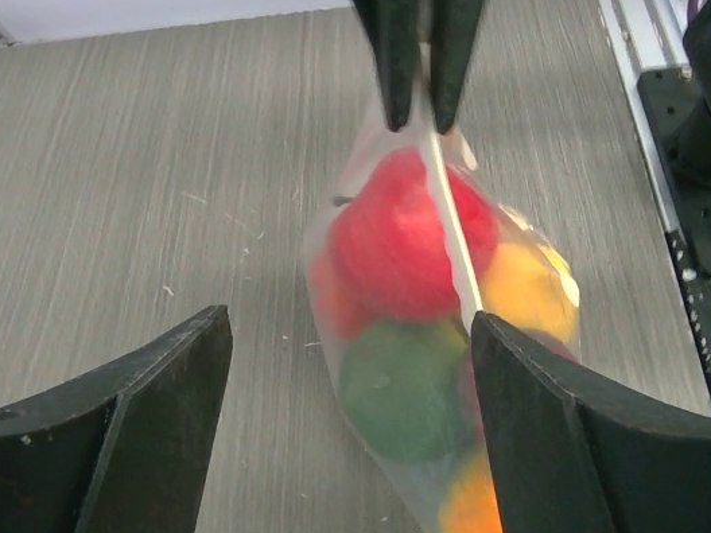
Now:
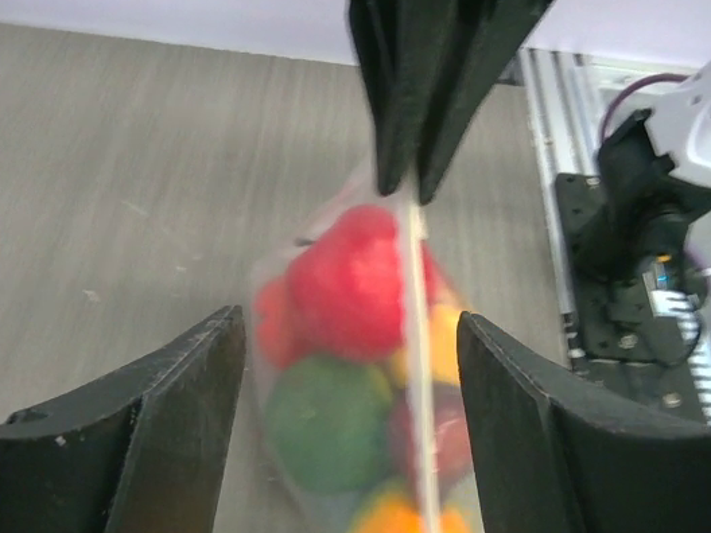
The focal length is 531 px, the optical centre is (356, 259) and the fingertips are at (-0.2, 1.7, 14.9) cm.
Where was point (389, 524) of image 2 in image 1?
[482, 491]
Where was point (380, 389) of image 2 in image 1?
[452, 347]
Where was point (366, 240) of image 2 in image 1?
[404, 188]
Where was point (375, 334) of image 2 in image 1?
[429, 289]
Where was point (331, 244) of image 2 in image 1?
[368, 198]
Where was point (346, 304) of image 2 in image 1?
[394, 262]
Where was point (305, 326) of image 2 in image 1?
[356, 291]
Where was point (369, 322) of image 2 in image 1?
[420, 277]
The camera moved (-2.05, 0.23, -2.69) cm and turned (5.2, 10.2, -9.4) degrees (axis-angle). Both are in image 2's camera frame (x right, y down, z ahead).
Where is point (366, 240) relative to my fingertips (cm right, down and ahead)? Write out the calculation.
Match in image 1: (404, 188)
Lens distortion: small
With the camera's turn undone = (404, 188) rotated by (-5.2, -10.2, 9.4) degrees = (317, 238)
Disparity in x = 317 - 366 = -49 px
Pixels from centre = 317 - 356 = -39 px
Depth = (focal length · move right - pixels from centre · move ahead) / disparity = (531 · (-2.05) - (-39) · (-2.69)) / (-49) = (-1088.55 - 104.91) / (-49) = -1193.46 / (-49) = 24.4 cm
Right of the camera = (x - centre x) · depth / focal length = (366 - 356) · 24.4 / 531 = 0.5 cm
Down from the camera = (y - centre y) · depth / focal length = (240 - 259) · 24.4 / 531 = -0.9 cm
Offset = (right, down, depth) - fingertips = (0.5, -0.9, 24.4) - (-0.2, 1.7, 14.9) = (0.7, -2.6, 9.5) cm
Would closing now pinch that exact spot? no
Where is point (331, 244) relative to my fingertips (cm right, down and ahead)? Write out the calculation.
Match in image 1: (368, 198)
Lens distortion: small
With the camera's turn undone = (368, 198) rotated by (-5.2, -10.2, 9.4) degrees = (279, 241)
Disparity in x = 279 - 331 = -52 px
Pixels from centre = 279 - 356 = -77 px
Depth = (focal length · move right - pixels from centre · move ahead) / disparity = (531 · (-2.05) - (-77) · (-2.69)) / (-52) = (-1088.55 - 207.13) / (-52) = -1295.68 / (-52) = 24.9 cm
Right of the camera = (x - centre x) · depth / focal length = (331 - 356) · 24.9 / 531 = -1.2 cm
Down from the camera = (y - centre y) · depth / focal length = (244 - 259) · 24.9 / 531 = -0.7 cm
Offset = (right, down, depth) - fingertips = (-1.2, -0.7, 24.9) - (-0.2, 1.7, 14.9) = (-1.0, -2.4, 10.0) cm
Would closing now pinch that exact spot? no
